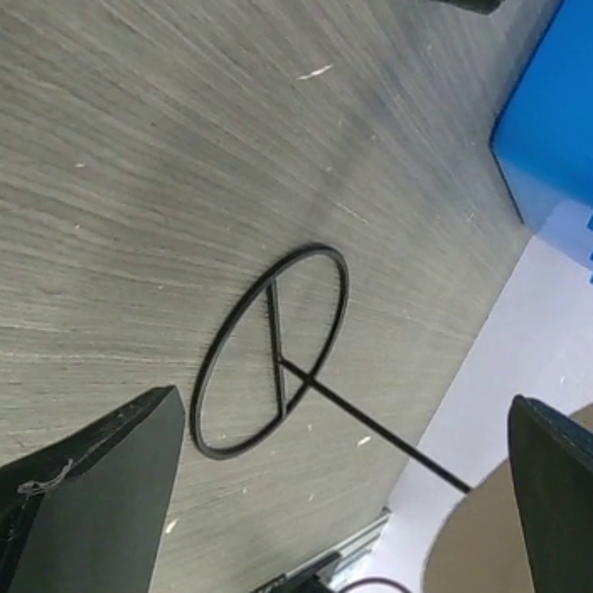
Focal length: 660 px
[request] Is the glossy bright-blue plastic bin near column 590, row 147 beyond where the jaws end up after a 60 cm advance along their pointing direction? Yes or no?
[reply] no
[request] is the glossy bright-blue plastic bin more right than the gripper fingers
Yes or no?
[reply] yes
